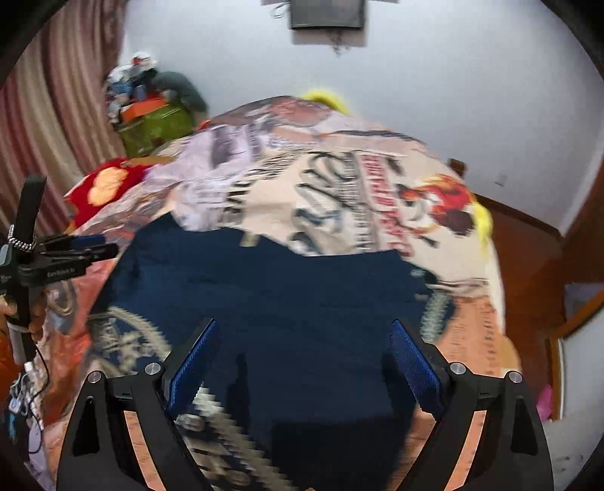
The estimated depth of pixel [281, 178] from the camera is 34.6 cm.
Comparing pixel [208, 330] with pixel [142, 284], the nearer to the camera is pixel [208, 330].
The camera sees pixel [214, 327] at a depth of 10.3 cm.
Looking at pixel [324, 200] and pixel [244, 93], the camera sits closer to pixel [324, 200].
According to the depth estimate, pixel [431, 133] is 109.2 cm from the camera.
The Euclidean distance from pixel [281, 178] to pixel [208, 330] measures 29.3 cm.
